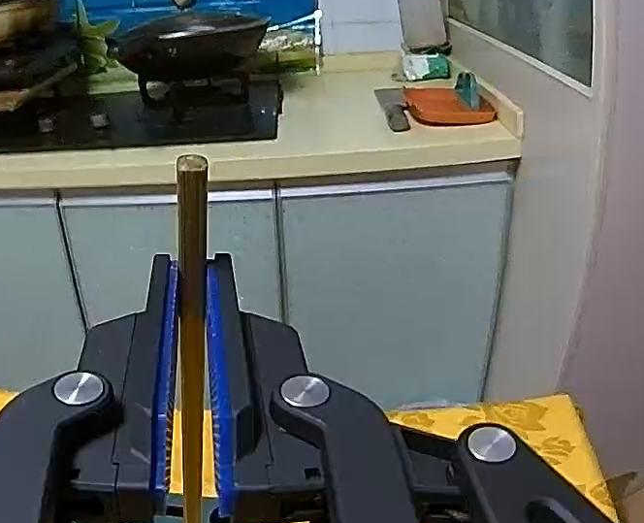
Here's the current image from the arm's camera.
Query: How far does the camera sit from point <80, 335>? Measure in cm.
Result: The camera is 105 centimetres from point <80, 335>.
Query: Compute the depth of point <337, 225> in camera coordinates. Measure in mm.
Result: I'd say 953 millimetres.
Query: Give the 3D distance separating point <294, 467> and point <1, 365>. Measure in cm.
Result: I get 122 centimetres.
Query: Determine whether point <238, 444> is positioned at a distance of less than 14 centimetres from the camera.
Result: Yes
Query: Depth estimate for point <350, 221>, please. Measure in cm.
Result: Estimated at 95 centimetres.
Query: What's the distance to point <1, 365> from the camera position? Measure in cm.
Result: 110 centimetres from the camera.
